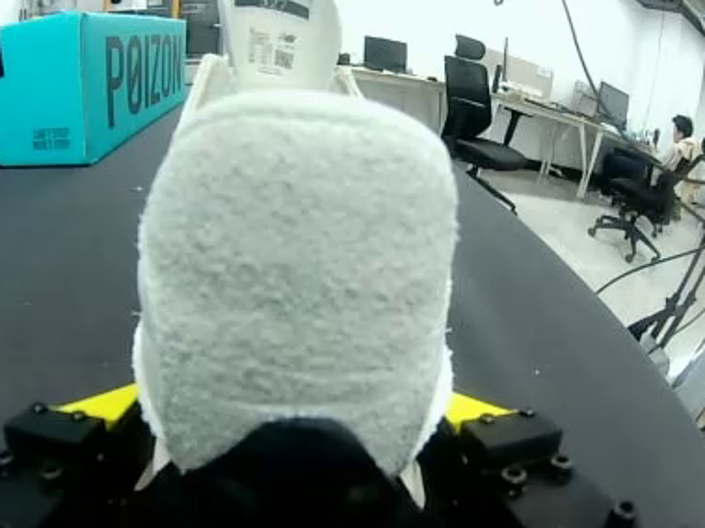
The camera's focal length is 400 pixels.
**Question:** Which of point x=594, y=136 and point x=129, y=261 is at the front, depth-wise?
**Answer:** The nearer one is point x=129, y=261.

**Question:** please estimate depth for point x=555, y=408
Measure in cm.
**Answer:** Roughly 16.2 cm from the viewpoint.

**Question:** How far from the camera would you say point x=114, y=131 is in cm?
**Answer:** About 35.5 cm from the camera.

